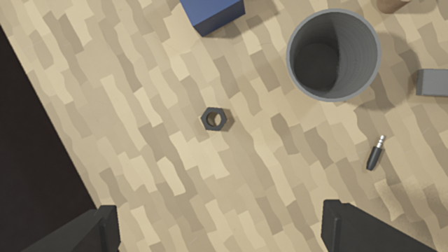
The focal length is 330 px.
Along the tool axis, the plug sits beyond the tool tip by 21 centimetres.
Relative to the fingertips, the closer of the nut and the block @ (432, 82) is the nut.
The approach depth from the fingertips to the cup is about 24 centimetres.
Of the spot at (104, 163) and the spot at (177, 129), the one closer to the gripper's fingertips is the spot at (177, 129).
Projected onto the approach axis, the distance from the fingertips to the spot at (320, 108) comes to 24 centimetres.
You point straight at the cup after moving 12 centimetres right and 5 centimetres up.
